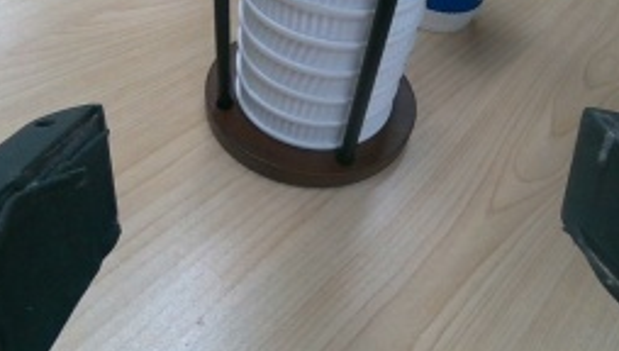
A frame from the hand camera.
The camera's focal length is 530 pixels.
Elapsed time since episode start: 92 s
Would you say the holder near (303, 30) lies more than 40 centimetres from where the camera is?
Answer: Nope
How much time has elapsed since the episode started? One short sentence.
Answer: 92 seconds have elapsed.
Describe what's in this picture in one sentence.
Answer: A stack of white ribbed cups stands in a holder with a dark brown round base and black rods on a light wood-grain table, with dark gripper jaws at both sides and part of a blue and white object behind.
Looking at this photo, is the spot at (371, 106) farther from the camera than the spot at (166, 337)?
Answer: Yep
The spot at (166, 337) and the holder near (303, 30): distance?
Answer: About 12.4 centimetres
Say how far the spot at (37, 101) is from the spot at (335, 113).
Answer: About 14.7 centimetres
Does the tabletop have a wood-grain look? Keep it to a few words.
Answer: Yes, light wood grain.
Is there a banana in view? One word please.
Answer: No
